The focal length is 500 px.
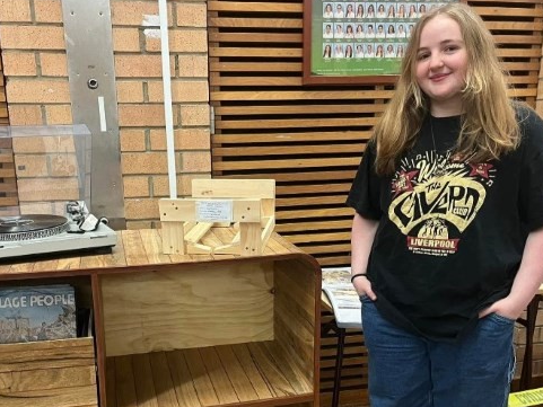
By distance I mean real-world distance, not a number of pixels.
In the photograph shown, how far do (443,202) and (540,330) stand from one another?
5.67 ft

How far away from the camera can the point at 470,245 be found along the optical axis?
127cm

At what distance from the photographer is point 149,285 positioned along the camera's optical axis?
6.16 ft

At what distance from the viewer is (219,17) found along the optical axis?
200cm

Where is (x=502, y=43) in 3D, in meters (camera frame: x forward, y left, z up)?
(2.29, -1.02, 0.71)

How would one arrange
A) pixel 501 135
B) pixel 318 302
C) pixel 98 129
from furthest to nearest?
pixel 98 129, pixel 318 302, pixel 501 135

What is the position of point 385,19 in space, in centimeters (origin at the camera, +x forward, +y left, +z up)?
(213, -47, 77)

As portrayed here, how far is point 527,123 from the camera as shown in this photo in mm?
1270

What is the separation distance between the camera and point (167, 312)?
191cm

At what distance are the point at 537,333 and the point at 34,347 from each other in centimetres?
237

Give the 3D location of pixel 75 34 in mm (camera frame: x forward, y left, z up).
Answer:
(1811, 718, 618)

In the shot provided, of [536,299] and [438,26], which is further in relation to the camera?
[536,299]

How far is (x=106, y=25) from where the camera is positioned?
1828 millimetres

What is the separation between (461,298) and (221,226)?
0.87 meters

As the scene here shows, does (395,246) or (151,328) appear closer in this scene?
(395,246)

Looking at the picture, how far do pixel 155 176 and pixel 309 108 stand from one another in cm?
71

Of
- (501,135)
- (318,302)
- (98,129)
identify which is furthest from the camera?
(98,129)

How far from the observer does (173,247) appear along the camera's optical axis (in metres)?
1.49

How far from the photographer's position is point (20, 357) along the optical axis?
1.40 meters

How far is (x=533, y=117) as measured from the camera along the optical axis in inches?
50.5

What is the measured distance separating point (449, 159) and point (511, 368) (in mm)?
613

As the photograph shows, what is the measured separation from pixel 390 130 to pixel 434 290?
1.44ft

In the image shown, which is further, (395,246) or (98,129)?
(98,129)
